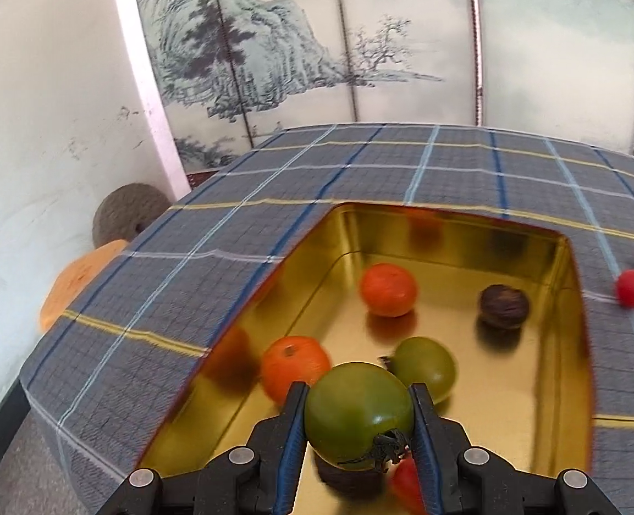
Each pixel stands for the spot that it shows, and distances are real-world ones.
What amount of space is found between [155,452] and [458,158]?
18.56 inches

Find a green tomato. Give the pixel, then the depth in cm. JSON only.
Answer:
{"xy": [355, 411], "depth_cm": 8.7}

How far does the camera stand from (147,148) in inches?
61.84

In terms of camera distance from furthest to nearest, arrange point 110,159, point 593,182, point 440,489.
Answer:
point 110,159
point 593,182
point 440,489

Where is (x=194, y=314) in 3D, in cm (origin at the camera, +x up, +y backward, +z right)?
(-4.4, -26.7, -10.3)

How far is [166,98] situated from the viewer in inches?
57.04

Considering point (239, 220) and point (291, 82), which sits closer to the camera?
point (239, 220)

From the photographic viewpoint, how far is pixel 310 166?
485 millimetres

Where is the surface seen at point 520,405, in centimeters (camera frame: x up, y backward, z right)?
(-7.9, -14.7, 11.1)

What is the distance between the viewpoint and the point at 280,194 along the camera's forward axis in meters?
0.419

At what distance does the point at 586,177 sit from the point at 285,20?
3.797 ft

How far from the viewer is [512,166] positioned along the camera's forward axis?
39.4 cm

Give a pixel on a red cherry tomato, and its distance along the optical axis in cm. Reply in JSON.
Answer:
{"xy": [631, 288], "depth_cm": 16.5}

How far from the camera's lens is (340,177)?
0.428 m

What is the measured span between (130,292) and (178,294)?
7.6 cm

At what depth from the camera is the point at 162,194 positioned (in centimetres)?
159.2

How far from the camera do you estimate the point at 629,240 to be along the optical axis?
0.766ft

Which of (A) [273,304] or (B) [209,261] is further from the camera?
(B) [209,261]

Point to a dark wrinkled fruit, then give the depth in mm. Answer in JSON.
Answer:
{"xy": [503, 306], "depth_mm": 181}

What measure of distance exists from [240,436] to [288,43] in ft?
4.307

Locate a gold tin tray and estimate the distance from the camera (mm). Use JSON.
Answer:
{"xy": [572, 371], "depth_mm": 128}
